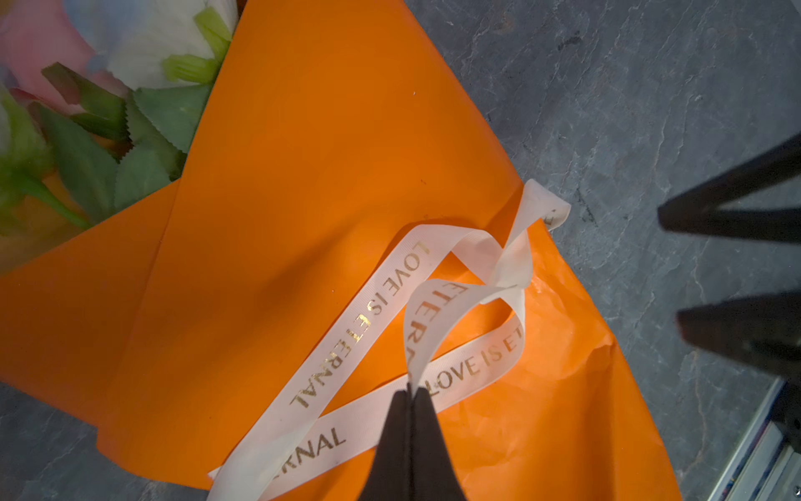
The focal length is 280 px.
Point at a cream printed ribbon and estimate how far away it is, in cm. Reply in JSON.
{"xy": [290, 432], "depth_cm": 15.7}
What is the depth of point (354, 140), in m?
0.16
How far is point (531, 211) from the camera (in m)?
0.17
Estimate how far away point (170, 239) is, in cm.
13.9
